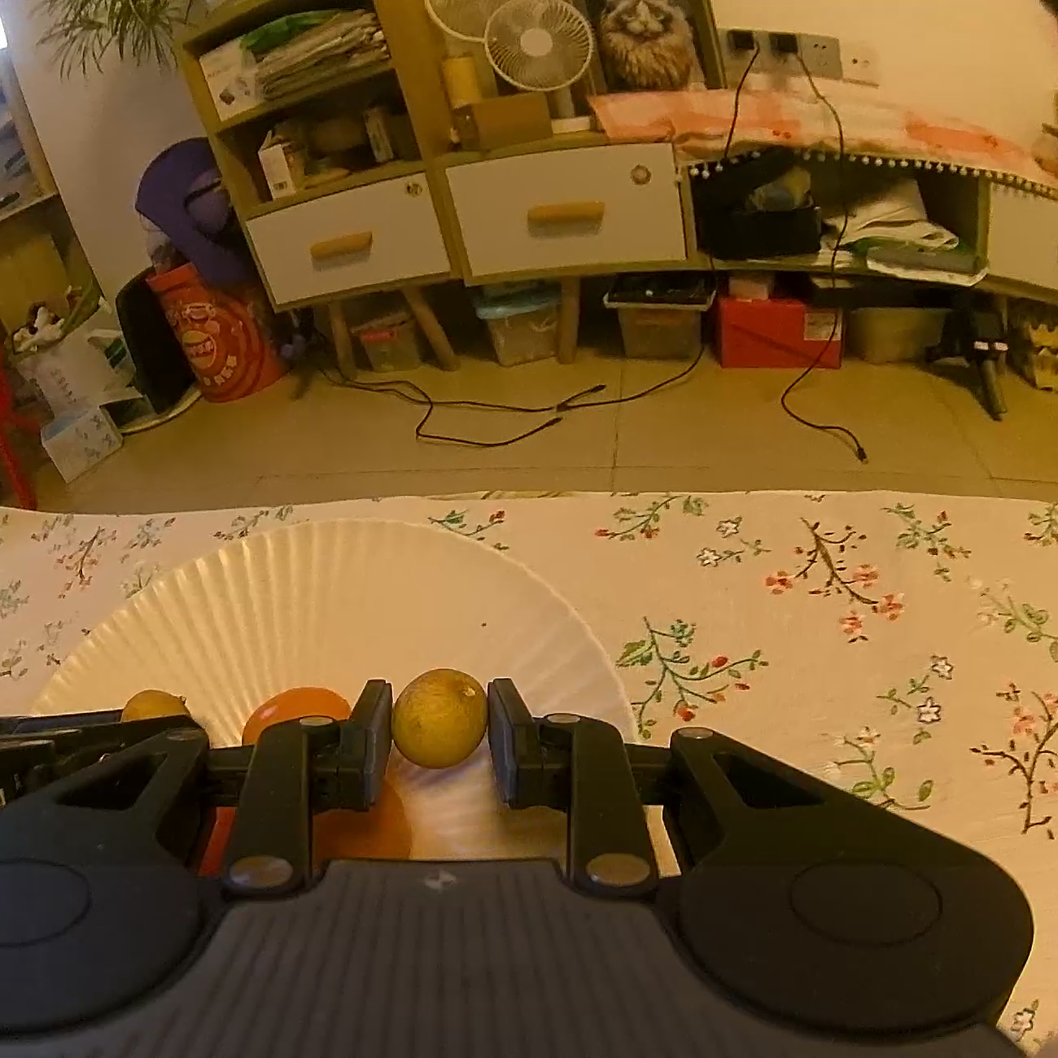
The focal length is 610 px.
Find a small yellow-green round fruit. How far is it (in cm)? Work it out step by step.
Position in the image: (440, 717)
Endpoints: (439, 668), (439, 770)
Apparent span = 770 − 668 = 102 px
Real span ≈ 2.5 cm
Distance from the camera = focal length × real span ÷ apparent span = 610 × 2.5 ÷ 102 = 15.0 cm
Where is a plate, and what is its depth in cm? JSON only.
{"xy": [297, 593], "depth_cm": 21.4}
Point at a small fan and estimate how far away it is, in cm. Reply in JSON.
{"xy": [541, 41], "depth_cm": 70.5}
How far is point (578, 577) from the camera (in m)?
0.225
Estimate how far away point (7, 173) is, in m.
1.209
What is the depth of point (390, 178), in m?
0.846
